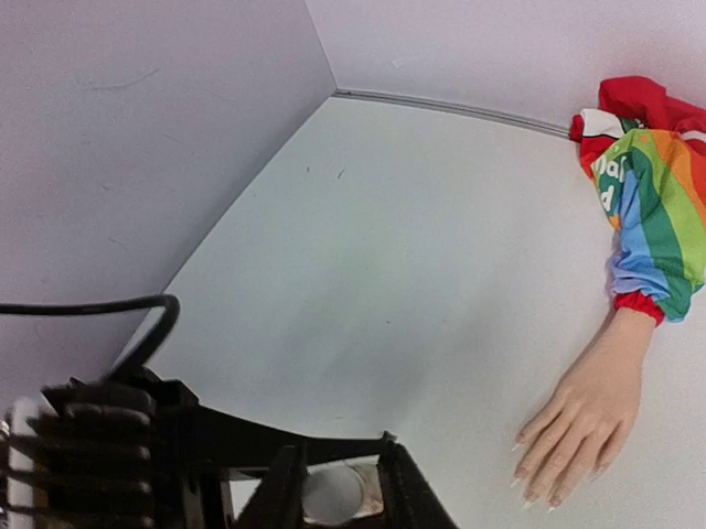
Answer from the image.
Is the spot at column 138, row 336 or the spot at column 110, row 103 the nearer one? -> Between the spot at column 138, row 336 and the spot at column 110, row 103, the one that comes first in depth is the spot at column 110, row 103.
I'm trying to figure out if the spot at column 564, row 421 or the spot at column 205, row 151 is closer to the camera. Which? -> Of the spot at column 564, row 421 and the spot at column 205, row 151, the lower depth value goes to the spot at column 564, row 421.
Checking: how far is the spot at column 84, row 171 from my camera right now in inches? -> In camera coordinates, the spot at column 84, row 171 has a depth of 16.1 inches.
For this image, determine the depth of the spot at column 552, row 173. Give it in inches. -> The spot at column 552, row 173 appears at a camera distance of 18.2 inches.
